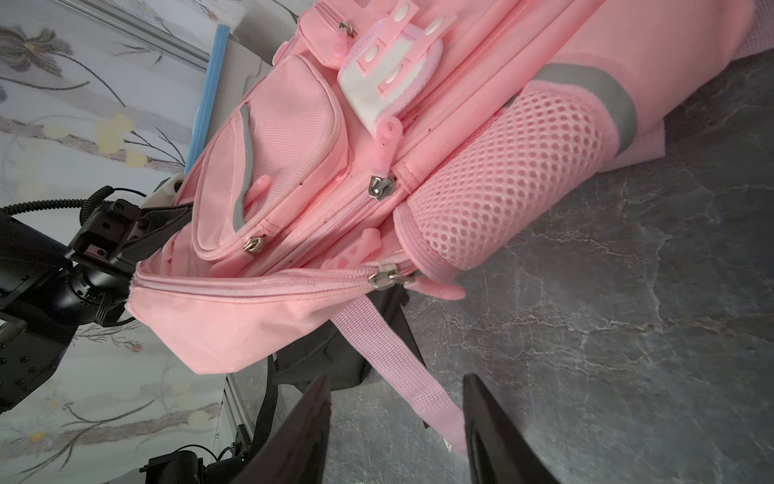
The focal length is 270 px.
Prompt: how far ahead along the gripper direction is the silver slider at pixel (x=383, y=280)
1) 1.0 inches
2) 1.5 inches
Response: 2

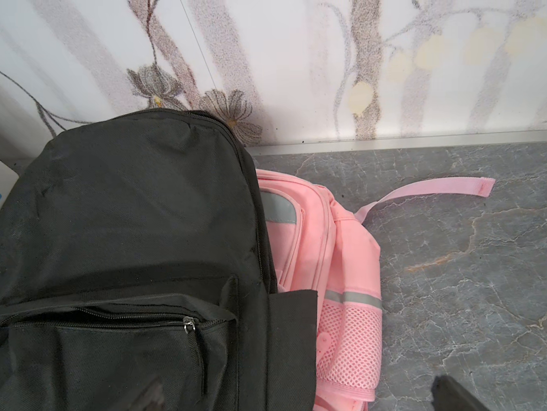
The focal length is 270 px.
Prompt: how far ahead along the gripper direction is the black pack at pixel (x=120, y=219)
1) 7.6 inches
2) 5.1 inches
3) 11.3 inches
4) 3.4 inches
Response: 1

